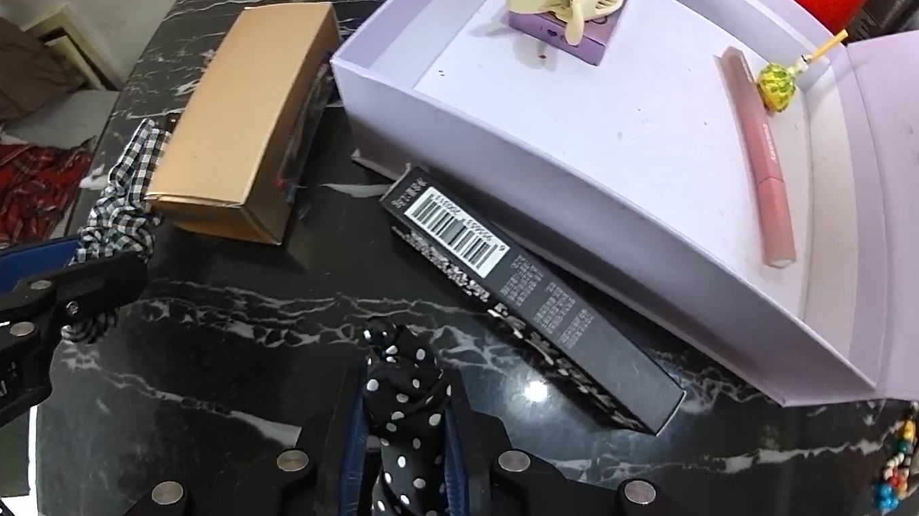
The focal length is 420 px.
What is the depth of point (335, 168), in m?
0.165
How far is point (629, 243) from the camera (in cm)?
10.6
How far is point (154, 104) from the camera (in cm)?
18.7
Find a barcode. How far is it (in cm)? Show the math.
Position in the image: (436, 214)
Edge pixels: (417, 199), (496, 262)
Apparent size = sqrt((496 - 417)^2 + (262 - 199)^2) = 101 px
Actual size ≈ 3.1 cm
Distance from the camera = focal length * actual size / apparent size = 420 * 3.1 / 101 = 12.9 cm
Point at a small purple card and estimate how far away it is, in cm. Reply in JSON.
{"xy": [545, 27], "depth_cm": 16.6}
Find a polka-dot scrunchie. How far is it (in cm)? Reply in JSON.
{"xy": [406, 393], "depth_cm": 10.5}
